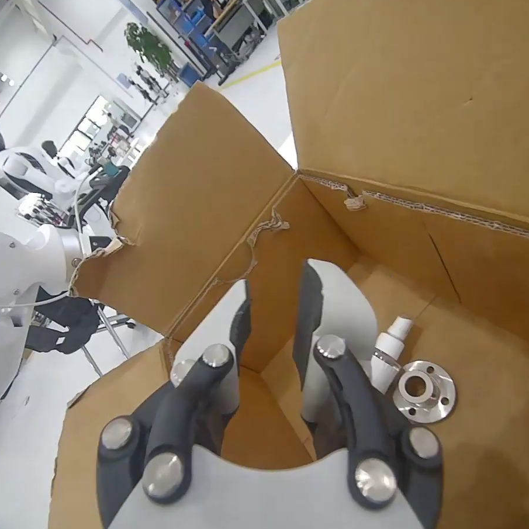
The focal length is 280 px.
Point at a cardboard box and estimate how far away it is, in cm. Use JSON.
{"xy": [480, 173], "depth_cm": 12.8}
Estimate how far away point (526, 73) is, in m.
0.094
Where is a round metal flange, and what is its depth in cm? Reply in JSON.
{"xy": [425, 391], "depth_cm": 25.1}
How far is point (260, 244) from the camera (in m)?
0.308
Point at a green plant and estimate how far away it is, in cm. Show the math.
Position in the image: (139, 38)
Opposite edges: (126, 26), (168, 65)
Size in the image = √((168 - 126)² + (65 - 26)²) = 57 px
True size ≈ 87.6 cm
Distance from the camera = focal length × true size / size in the image = 280 × 87.6 / 57 = 430.3 cm
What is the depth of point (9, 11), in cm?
459.5
